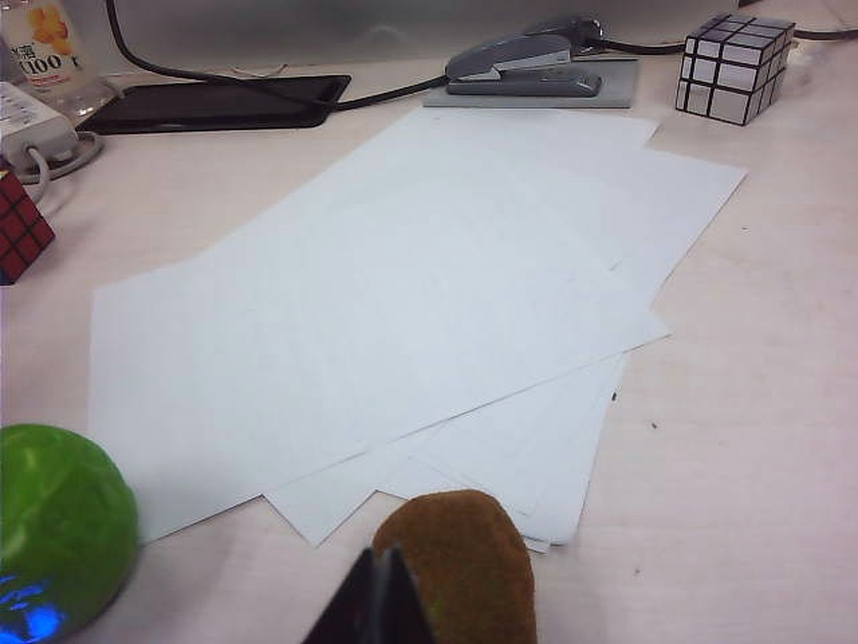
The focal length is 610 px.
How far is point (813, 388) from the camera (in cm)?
28.2
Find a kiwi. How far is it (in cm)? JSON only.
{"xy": [463, 550], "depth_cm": 19.5}
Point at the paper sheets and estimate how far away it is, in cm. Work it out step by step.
Location: (404, 309)
Opposite edges: (91, 319), (668, 333)
Apparent span = sqrt((668 - 91)^2 + (333 - 319)^2) = 577 px
Real span ≈ 34.5 cm
Depth = focal length * real span / apparent span = 610 * 34.5 / 577 = 36.5 cm
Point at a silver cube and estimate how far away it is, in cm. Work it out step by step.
Location: (736, 65)
Opposite edges: (682, 56), (783, 78)
Apparent span = sqrt((783 - 682)^2 + (78 - 56)^2) = 103 px
Real span ≈ 7.9 cm
Depth = focal length * real span / apparent span = 610 * 7.9 / 103 = 46.8 cm
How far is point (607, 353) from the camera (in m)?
0.312
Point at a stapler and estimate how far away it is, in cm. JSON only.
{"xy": [530, 65], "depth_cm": 52.3}
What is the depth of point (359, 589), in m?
0.084
